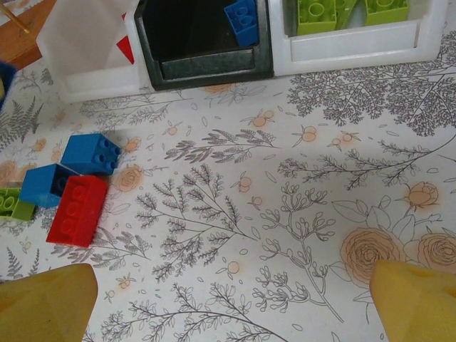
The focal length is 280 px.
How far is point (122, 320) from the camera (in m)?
0.22
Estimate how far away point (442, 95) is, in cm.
21.6
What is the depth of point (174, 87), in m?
0.27
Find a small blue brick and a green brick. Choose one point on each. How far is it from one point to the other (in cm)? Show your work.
Small blue brick: pixel (89, 154), depth ≈ 26.3 cm
Green brick: pixel (15, 209), depth ≈ 27.4 cm
Offset in the image plane ≈ 9.7 cm
Depth offset = 27.4 - 26.3 = 1.1 cm
Straight-line distance = √(offset in the image plane² + depth offset²) = √(9.7² + 1.1²) = 9.8 cm
